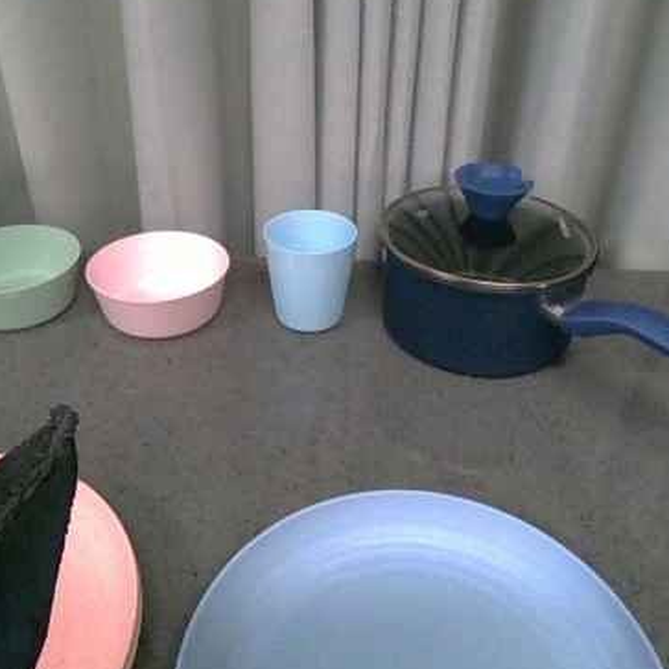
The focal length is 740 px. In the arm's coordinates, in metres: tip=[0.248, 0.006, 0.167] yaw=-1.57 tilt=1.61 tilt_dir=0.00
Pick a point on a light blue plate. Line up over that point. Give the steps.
Light blue plate: pixel (422, 610)
Where the gripper would land: below the picture
Offset right in the picture ≈ 0.042 m
Offset up in the picture ≈ 0.178 m
Picture right, in the arm's axes = (cos(yaw), sin(yaw)) = (cos(-1.57), sin(-1.57)) = (0.001, -1.000)
Picture up, in the arm's axes = (-sin(yaw), cos(yaw)) = (1.000, 0.001)
Move = offset right × picture right + offset up × picture up = 0.042 × (0.001, -1.000) + 0.178 × (1.000, 0.001) = (0.178, -0.042) m
New position = tip + move = (0.248, 0.006) + (0.178, -0.042) = (0.426, -0.036) m
Length of the move = √(0.178² + (-0.042)²) = 0.183 m
Lined up before moving (within 0.02 m)? 0.183 ≥ 0.02, so no
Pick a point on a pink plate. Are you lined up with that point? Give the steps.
Pink plate: pixel (102, 564)
Where the gripper would land: below the picture
Offset right in the picture ≈ -0.122 m
Offset up in the picture ≈ 0.184 m
Picture right, in the arm's axes = (cos(yaw), sin(yaw)) = (cos(-1.57), sin(-1.57)) = (0.001, -1.000)
Picture up, in the arm's axes = (-sin(yaw), cos(yaw)) = (1.000, 0.001)
Move = offset right × picture right + offset up × picture up = -0.122 × (0.001, -1.000) + 0.184 × (1.000, 0.001) = (0.184, 0.122) m
New position = tip + move = (0.248, 0.006) + (0.184, 0.122) = (0.432, 0.128) m
Length of the move = √(0.184² + 0.122²) = 0.221 m
Lined up (within 0.02 m)? 0.221 ≥ 0.02, so no
